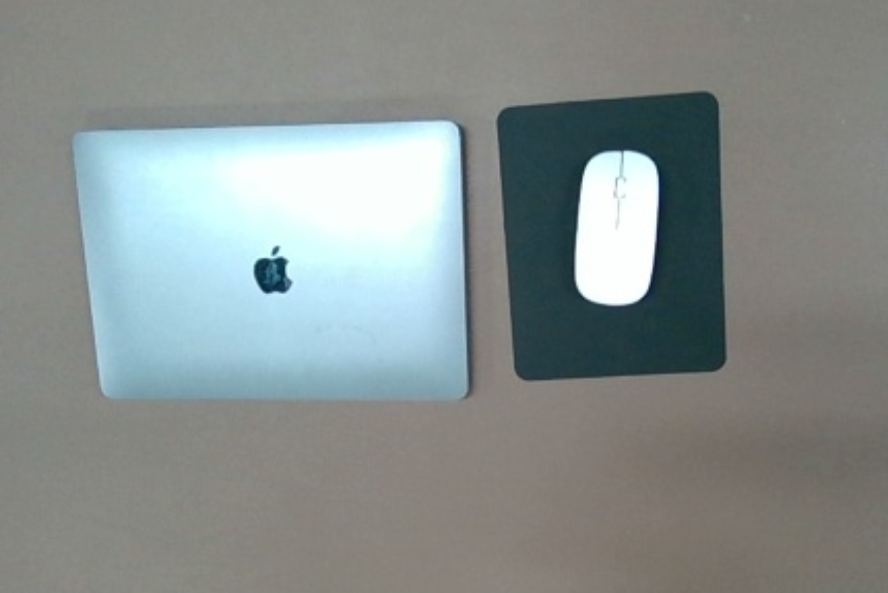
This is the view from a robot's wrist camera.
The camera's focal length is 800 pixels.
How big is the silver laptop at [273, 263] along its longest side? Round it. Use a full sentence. The maximum extent of the silver laptop at [273, 263] is roughly 30 centimetres.
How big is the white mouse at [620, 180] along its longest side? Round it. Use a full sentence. The maximum extent of the white mouse at [620, 180] is roughly 11 centimetres.
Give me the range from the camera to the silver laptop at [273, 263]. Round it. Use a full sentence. The range from the camera to the silver laptop at [273, 263] is 62 centimetres.
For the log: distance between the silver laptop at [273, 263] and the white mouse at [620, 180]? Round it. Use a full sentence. Taking depth into account, the silver laptop at [273, 263] and the white mouse at [620, 180] are 27 centimetres apart.
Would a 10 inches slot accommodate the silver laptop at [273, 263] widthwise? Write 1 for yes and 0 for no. 1
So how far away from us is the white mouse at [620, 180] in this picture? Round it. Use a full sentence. The camera sees the white mouse at [620, 180] at a depth of 58 centimetres.
